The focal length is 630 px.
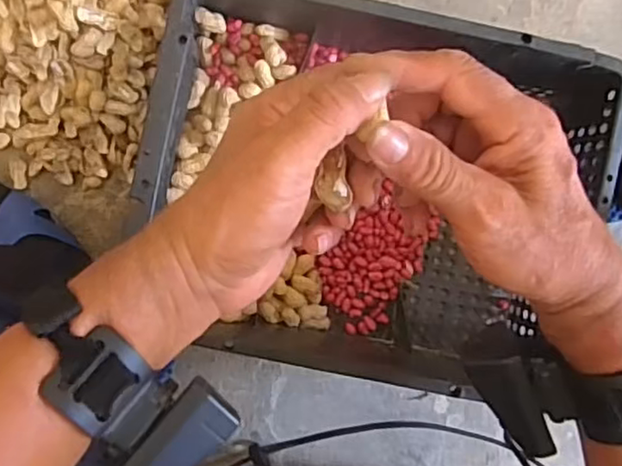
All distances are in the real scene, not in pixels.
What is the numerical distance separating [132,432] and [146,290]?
0.210 ft

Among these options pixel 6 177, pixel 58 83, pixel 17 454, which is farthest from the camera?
pixel 6 177

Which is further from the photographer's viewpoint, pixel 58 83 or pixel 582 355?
pixel 58 83

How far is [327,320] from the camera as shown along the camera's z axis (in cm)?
64.4

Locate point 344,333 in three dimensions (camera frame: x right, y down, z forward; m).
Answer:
(0.034, 0.104, 0.665)

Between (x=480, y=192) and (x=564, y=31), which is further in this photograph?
(x=564, y=31)

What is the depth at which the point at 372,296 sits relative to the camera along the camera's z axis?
0.664 m

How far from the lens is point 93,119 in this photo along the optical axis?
592mm

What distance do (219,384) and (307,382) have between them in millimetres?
93

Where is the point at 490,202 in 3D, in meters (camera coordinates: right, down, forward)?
(0.076, -0.013, 0.275)

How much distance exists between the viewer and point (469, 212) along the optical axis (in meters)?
0.276

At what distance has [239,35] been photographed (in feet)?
1.963

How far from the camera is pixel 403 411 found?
0.692m

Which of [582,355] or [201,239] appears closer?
[201,239]

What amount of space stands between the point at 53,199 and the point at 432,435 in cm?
46.9

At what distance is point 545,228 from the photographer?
28.0 cm

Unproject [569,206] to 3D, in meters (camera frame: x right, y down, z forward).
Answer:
(0.113, -0.012, 0.286)

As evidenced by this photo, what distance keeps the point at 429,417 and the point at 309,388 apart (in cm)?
13.3

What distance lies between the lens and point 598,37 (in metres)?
0.703

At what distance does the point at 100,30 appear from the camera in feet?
1.765

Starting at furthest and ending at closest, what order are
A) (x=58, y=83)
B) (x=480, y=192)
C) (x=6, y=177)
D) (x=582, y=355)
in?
(x=6, y=177) → (x=58, y=83) → (x=582, y=355) → (x=480, y=192)

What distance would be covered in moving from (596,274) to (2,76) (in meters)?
0.542

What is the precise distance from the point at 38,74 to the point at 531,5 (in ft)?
1.678
